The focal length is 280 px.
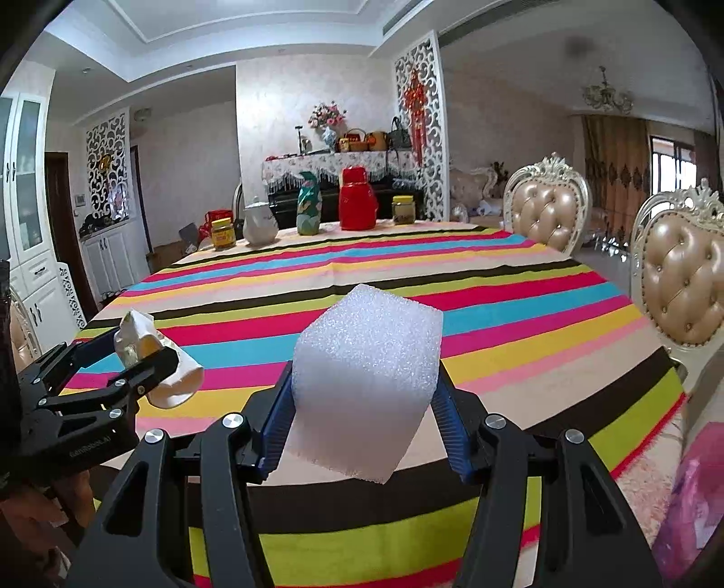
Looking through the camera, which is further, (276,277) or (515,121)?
(515,121)

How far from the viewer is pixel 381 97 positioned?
263.1 centimetres

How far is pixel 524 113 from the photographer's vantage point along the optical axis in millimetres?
3168

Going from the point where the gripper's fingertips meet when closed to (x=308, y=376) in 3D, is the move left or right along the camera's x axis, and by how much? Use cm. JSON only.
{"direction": "left", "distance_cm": 2.1}

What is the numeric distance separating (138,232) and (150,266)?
0.656 m

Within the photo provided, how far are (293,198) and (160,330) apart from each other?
7.361ft

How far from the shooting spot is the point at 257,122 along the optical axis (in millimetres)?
2375

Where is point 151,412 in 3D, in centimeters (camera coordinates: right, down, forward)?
(-24.5, 13.0, 23.2)

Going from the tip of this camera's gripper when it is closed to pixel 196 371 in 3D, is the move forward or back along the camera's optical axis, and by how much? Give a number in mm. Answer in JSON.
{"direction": "forward", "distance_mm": 41}

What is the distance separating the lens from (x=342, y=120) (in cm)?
254.4

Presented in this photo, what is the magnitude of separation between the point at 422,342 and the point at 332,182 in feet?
8.992

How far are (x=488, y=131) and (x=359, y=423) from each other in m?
4.290

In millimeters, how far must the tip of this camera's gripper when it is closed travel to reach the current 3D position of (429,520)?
124

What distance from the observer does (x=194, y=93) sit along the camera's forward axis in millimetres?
2346

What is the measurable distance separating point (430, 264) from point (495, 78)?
4.193 metres

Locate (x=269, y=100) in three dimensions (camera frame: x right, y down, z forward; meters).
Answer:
(-1.027, -2.141, 2.310)

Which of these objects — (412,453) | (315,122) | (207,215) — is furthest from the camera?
(207,215)

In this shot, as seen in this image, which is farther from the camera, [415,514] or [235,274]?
[235,274]

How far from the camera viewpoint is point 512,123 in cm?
319.4

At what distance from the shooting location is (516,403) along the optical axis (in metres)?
0.232

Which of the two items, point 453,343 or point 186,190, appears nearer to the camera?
point 453,343

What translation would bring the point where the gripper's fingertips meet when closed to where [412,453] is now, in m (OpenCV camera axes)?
(0.037, 0.089, 0.071)

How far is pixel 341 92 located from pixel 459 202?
6.144ft

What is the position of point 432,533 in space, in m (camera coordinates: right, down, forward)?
(0.045, 0.157, 0.134)

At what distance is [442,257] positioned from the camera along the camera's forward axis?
66.5 centimetres

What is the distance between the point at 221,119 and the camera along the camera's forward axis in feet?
9.486

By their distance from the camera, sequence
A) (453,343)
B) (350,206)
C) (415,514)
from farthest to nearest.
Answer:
(350,206) → (453,343) → (415,514)
